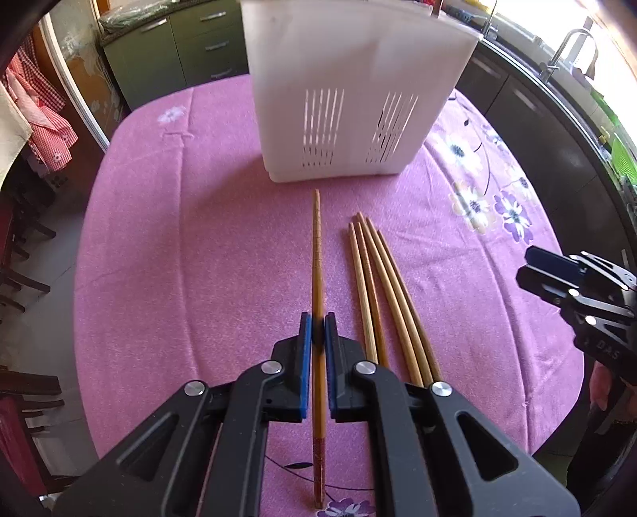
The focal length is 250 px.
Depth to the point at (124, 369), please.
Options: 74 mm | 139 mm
139 mm

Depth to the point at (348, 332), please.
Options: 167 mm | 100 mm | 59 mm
167 mm

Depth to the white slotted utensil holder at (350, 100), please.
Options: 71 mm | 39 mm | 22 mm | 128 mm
128 mm

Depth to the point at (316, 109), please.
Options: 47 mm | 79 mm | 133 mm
133 mm

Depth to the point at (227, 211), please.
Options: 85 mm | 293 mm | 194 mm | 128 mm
194 mm

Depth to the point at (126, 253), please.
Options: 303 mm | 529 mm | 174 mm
174 mm

